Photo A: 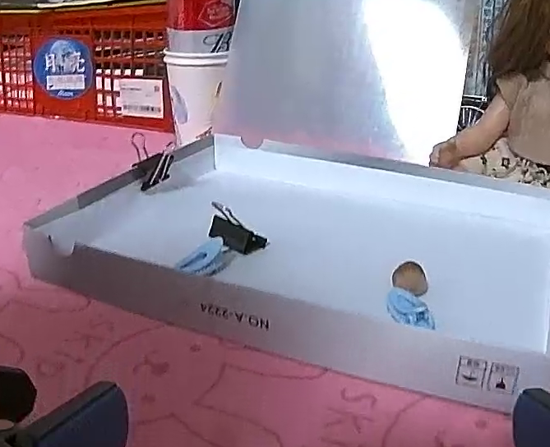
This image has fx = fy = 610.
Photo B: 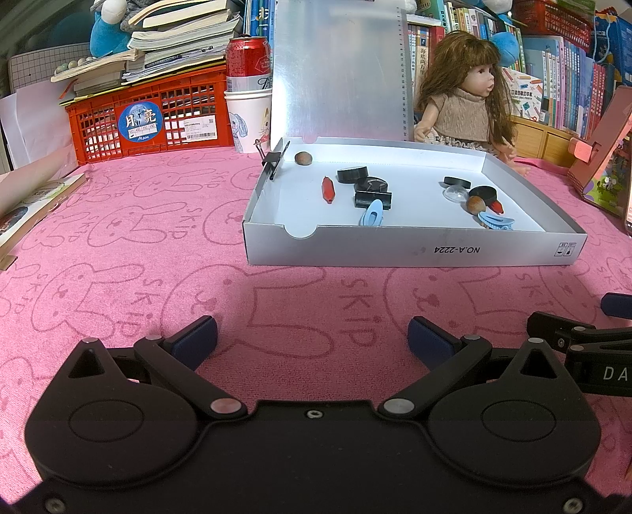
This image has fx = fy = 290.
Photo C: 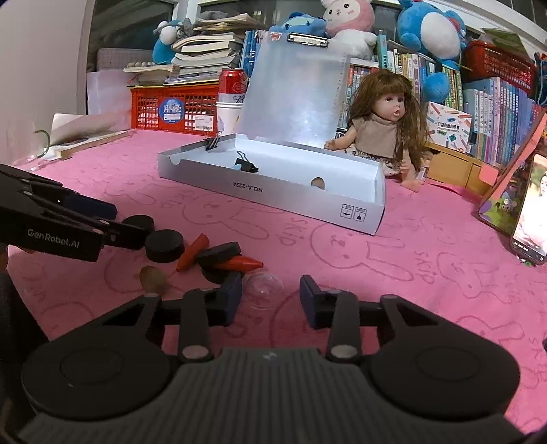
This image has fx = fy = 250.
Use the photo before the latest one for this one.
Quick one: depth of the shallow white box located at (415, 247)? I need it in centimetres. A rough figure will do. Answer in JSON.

{"estimate_cm": 20}

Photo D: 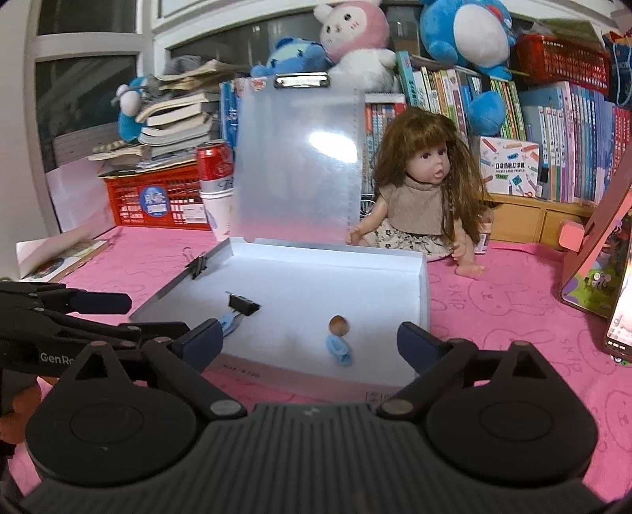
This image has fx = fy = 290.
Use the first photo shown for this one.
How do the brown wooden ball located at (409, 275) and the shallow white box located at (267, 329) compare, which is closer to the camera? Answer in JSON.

{"estimate": "shallow white box"}

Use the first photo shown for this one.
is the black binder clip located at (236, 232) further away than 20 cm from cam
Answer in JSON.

{"estimate": true}

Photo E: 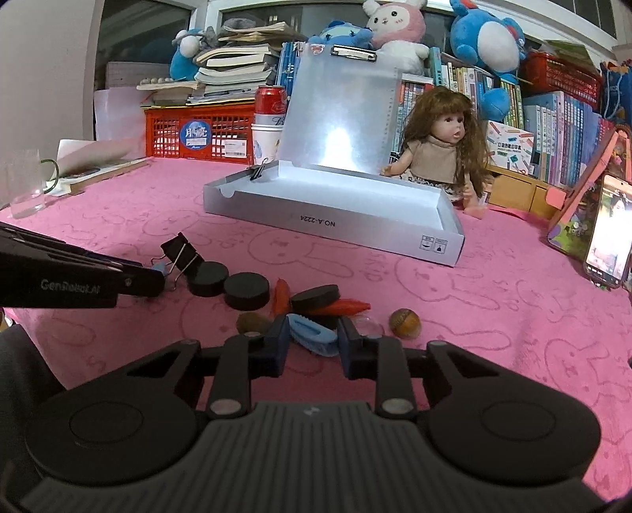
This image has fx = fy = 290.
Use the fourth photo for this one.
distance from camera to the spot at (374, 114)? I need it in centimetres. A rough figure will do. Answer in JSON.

{"estimate_cm": 47}

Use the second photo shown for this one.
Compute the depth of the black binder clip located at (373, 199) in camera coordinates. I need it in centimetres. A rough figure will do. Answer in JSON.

{"estimate_cm": 27}

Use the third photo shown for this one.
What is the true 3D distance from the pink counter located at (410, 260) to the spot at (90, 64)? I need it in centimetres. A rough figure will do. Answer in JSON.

{"estimate_cm": 92}

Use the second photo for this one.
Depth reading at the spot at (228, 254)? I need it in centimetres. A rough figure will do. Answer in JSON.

{"estimate_cm": 22}

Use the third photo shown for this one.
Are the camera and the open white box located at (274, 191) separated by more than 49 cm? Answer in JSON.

{"estimate": false}

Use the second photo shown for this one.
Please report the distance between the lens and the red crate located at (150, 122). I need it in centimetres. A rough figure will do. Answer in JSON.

{"estimate_cm": 45}

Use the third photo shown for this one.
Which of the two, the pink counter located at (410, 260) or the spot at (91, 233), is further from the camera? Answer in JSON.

{"estimate": "pink counter located at (410, 260)"}

